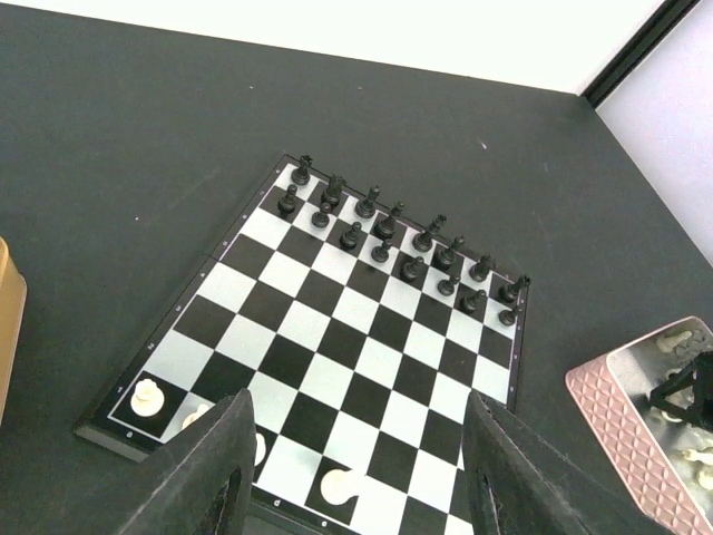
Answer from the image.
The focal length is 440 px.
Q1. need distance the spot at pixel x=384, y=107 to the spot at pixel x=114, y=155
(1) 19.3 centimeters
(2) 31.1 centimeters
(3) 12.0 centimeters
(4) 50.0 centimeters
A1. 2

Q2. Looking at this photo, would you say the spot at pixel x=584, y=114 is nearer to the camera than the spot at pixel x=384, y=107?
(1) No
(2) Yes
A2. 1

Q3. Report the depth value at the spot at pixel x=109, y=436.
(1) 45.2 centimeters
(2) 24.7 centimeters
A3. 2

